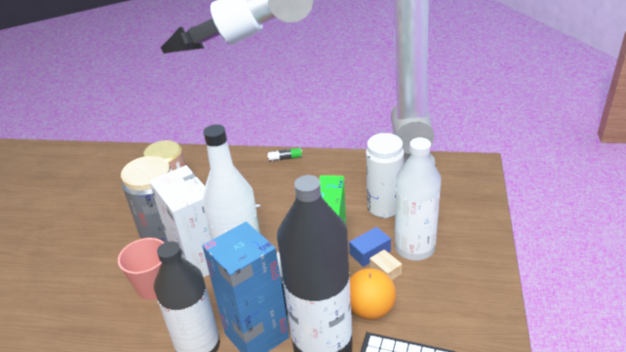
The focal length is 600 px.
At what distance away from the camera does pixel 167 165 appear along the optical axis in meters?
1.031

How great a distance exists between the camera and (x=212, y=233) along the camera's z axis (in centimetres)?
89.4

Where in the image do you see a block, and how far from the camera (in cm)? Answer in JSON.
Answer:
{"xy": [369, 246], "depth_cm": 99.3}

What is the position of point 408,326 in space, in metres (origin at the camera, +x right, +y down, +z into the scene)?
(0.144, 0.228, 0.898)

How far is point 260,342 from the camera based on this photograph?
854 millimetres

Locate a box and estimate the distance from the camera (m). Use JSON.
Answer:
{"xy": [248, 290], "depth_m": 0.782}

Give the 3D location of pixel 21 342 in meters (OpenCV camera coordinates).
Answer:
(-0.455, 0.261, 0.923)

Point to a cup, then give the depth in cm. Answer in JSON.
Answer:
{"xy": [139, 261], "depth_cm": 99.3}

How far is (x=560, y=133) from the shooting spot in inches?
101.51

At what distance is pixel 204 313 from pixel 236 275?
4.37 inches

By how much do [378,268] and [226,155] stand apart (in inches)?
12.80

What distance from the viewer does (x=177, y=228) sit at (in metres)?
0.923

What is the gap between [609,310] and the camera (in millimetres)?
1819

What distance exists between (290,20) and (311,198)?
404 mm

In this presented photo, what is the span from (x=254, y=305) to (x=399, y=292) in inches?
10.31

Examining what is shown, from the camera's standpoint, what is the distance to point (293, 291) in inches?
29.57

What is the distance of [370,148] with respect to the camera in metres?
1.015
